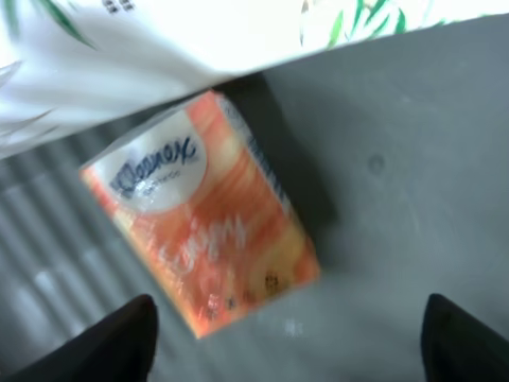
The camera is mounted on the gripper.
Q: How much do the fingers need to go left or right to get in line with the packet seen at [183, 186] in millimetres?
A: left 31 millimetres
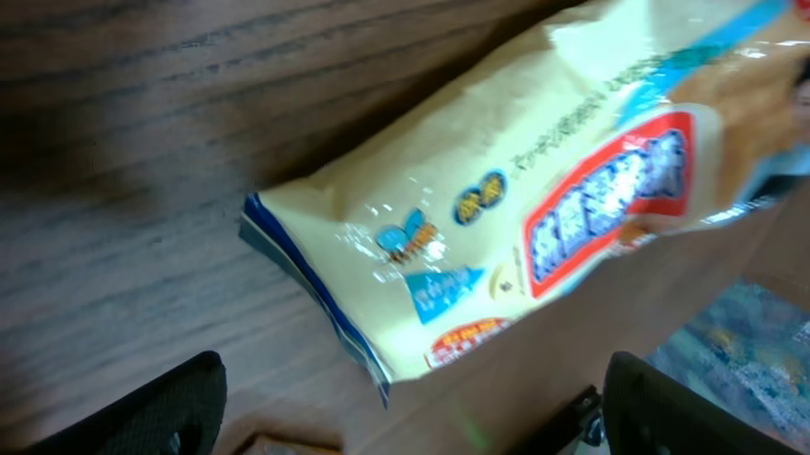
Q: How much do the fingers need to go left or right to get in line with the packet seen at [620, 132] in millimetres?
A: right 77 millimetres
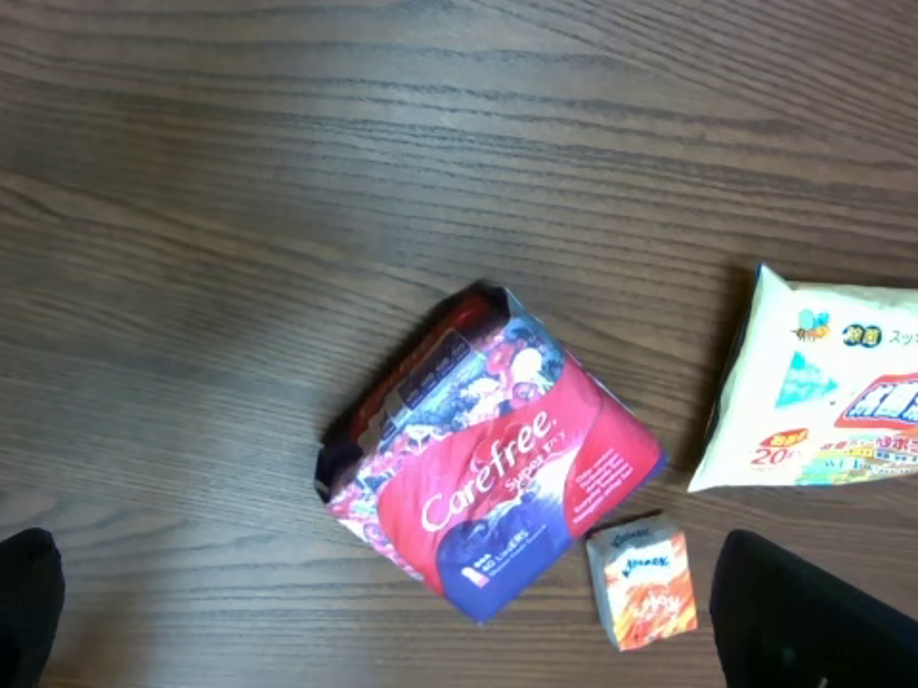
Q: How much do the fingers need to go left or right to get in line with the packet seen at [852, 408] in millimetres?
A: right 252 millimetres
